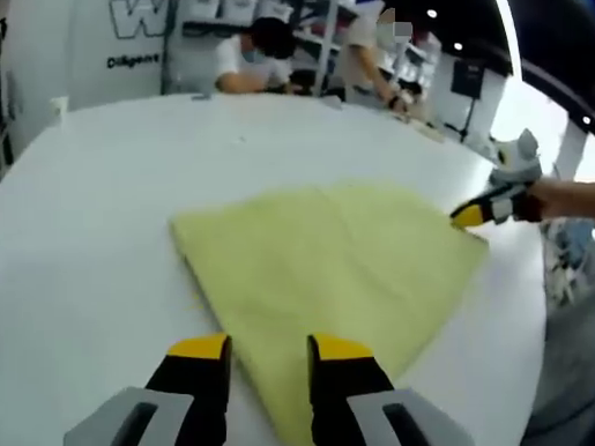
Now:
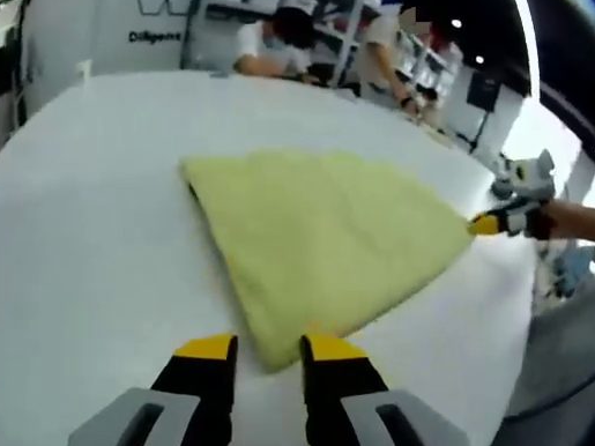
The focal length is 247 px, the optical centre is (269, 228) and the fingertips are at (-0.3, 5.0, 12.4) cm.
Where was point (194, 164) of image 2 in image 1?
[184, 225]
